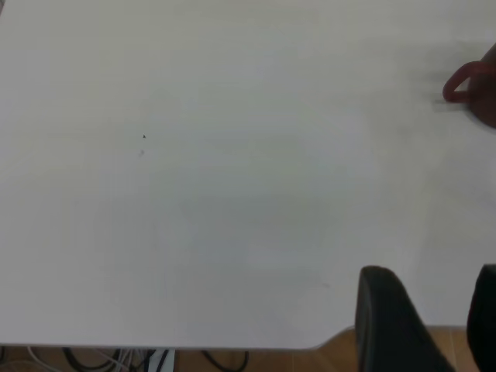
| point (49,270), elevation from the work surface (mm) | 0 |
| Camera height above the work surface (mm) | 471 |
